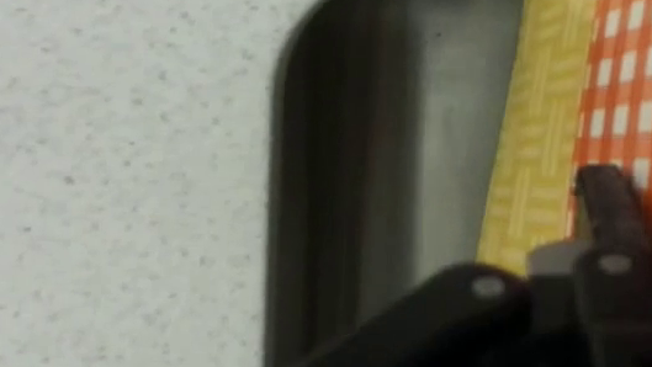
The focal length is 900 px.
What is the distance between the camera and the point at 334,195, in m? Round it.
0.30 meters

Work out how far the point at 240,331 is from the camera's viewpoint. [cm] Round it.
31 centimeters

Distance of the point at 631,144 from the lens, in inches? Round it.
6 inches

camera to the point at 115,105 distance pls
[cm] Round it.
30 centimeters

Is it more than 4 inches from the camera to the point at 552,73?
yes

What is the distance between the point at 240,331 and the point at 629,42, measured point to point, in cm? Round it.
18 centimeters

